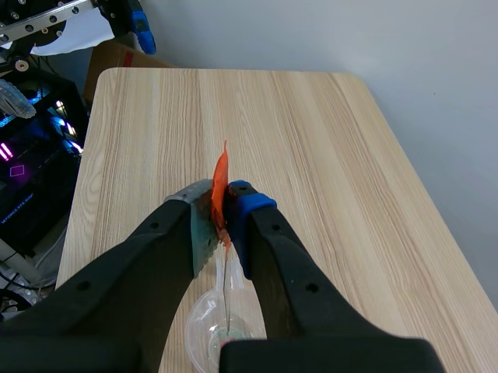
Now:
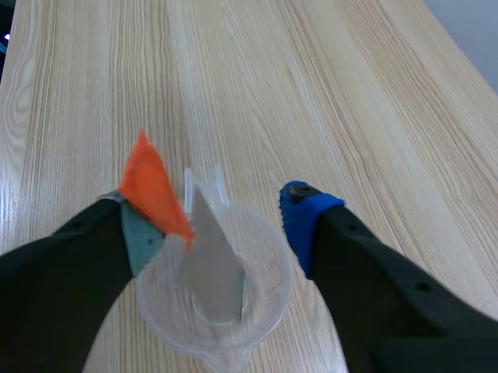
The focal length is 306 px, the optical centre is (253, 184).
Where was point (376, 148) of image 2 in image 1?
[346, 245]
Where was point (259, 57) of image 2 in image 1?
[267, 164]
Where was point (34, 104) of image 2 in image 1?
[102, 188]
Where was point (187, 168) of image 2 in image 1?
hidden
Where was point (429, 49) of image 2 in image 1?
[392, 168]
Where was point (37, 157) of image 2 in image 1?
[103, 230]
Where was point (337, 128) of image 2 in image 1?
[319, 227]
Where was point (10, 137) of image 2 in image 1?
[84, 213]
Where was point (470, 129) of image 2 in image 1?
[415, 235]
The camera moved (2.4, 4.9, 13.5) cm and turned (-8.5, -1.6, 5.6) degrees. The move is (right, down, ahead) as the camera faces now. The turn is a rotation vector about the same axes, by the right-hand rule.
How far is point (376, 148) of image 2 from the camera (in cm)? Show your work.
Same point in image 1: (346, 245)
Lens distortion: small
With the camera's turn undone = (346, 245) rotated by (8.5, 1.6, -5.6) degrees = (357, 190)
Shift in y = 190 − 148 = 42 px
Pixels from centre = 190 − 184 = 6 px
Depth = (focal length × move down − pixels from centre × move ahead) ÷ shift = (306 × 4.9 − 6 × 13.5) ÷ 42 = (1499.4 − 81) ÷ 42 = 1418.4 ÷ 42 = 33.8 cm
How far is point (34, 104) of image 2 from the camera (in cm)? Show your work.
Same point in image 1: (102, 188)
Lens distortion: small
With the camera's turn undone = (102, 188) rotated by (8.5, 1.6, -5.6) degrees = (111, 157)
Shift in x = 111 − 34 = 77 px
Pixels from centre = 111 − 253 = -142 px
Depth = (focal length × move right − pixels from centre × move ahead) ÷ shift = (306 × 2.4 − (-142) × 13.5) ÷ 77 = (734.4 − (-1917)) ÷ 77 = 2651.4 ÷ 77 = 34.4 cm
